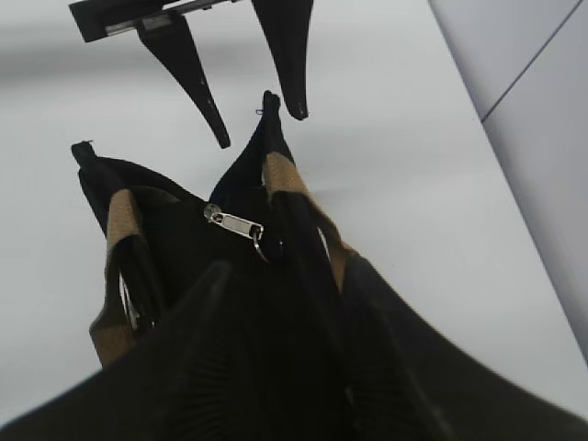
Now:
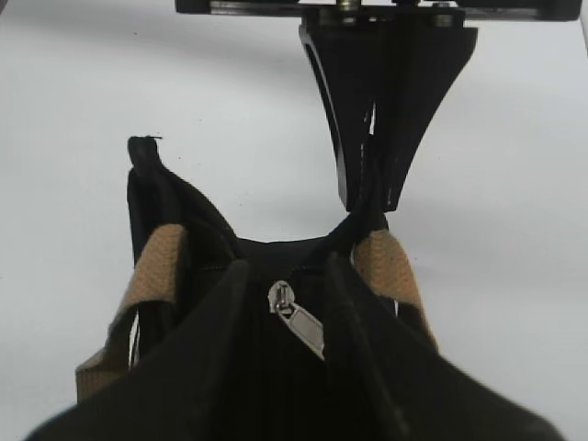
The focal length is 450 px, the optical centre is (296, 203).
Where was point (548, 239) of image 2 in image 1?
[416, 139]
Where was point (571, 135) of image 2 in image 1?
[417, 54]
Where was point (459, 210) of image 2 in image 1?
[347, 137]
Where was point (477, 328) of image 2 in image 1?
[379, 219]
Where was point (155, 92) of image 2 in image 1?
[71, 114]
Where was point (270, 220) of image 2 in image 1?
[202, 189]
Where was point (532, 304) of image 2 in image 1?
[415, 190]
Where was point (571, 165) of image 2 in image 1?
[422, 78]
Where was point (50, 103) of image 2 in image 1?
out of view
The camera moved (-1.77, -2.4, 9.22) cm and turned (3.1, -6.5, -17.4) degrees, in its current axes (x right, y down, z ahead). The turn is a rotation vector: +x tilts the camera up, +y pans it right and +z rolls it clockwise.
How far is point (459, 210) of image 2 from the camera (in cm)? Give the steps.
In image 1: (347, 137)
Lens distortion: small
With the camera's turn undone = (347, 137) rotated by (-3.1, 6.5, 17.4) degrees = (413, 186)
Disparity in x = 413 - 459 = -46 px
Pixels from centre = 413 - 296 = 117 px
Depth = (focal length * move right - pixels from centre * move ahead) / disparity = (450 * (-1.77) - 117 * 9.22) / (-46) = (-796.5 - 1078.74) / (-46) = -1875.24 / (-46) = 40.8 cm
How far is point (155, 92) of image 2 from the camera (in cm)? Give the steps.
In image 1: (71, 114)
Lens distortion: small
With the camera's turn undone = (71, 114) rotated by (-3.1, 6.5, 17.4) degrees = (164, 90)
Disparity in x = 164 - 155 = 9 px, too small to triangulate
Depth ~ 43.1 cm
